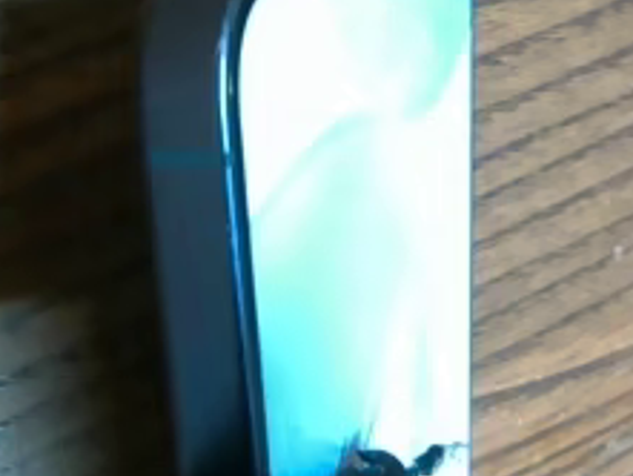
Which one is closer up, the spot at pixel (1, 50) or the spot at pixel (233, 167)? spot at pixel (233, 167)
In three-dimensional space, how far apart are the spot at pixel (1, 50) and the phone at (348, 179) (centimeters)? 4.2
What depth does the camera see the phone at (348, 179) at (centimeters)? 9.2
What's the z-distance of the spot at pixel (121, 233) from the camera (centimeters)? 11.6
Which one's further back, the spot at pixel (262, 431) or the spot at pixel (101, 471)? spot at pixel (101, 471)
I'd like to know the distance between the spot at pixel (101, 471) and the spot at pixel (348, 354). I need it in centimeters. 4.9
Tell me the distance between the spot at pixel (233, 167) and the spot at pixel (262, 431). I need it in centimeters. 2.4
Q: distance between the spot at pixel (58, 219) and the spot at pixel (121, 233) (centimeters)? 0.9
